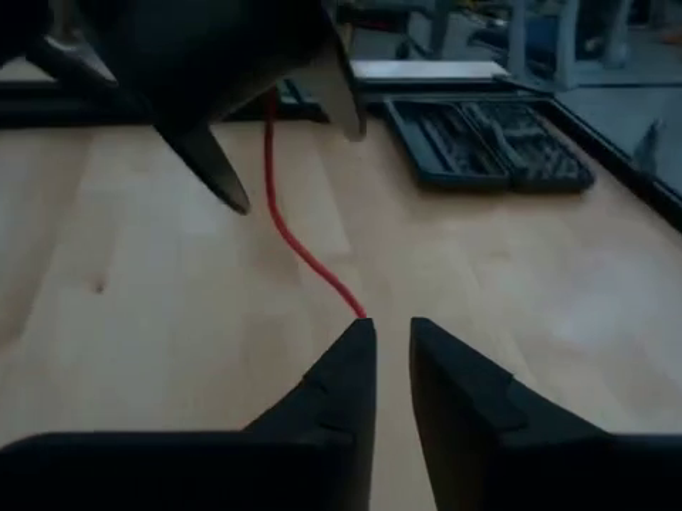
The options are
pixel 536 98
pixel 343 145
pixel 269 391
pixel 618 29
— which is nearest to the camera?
pixel 269 391

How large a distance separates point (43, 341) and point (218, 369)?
107 mm

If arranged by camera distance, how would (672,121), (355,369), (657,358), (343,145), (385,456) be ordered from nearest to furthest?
(355,369), (385,456), (657,358), (343,145), (672,121)

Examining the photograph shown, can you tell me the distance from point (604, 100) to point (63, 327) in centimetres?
321.0

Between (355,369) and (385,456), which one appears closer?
(355,369)

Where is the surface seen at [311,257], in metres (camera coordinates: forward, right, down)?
(0.347, -0.022, 0.002)

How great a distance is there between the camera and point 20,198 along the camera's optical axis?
377 mm

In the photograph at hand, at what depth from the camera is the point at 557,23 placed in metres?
1.672

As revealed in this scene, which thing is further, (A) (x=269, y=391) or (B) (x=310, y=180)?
(B) (x=310, y=180)

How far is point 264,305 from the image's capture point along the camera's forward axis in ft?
1.013

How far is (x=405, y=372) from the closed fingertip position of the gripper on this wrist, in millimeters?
177

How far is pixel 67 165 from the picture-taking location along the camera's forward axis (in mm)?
417

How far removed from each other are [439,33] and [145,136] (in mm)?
2334

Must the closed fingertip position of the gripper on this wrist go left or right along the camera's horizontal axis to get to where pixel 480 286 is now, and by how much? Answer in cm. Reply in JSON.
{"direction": "right", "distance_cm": 9.0}

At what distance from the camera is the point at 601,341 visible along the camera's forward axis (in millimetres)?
306

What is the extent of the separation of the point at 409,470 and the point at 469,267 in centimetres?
16.8

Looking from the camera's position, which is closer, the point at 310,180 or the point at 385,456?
the point at 385,456

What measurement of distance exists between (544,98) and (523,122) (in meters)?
0.098

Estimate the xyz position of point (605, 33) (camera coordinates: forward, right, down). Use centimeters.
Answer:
(170.9, 99.7, -83.7)

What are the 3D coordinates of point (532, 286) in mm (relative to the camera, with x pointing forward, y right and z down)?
(341, 142, 23)

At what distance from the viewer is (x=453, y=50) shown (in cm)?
243.7

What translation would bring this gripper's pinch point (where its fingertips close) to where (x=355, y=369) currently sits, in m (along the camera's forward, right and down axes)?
(-0.033, -0.010, 0.000)

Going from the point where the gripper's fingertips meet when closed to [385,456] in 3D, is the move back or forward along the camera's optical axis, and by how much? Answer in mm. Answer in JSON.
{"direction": "forward", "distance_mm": 129}

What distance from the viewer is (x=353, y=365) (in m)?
0.078

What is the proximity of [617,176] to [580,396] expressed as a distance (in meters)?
0.295

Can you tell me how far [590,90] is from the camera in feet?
9.420

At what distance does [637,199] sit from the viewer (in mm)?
444
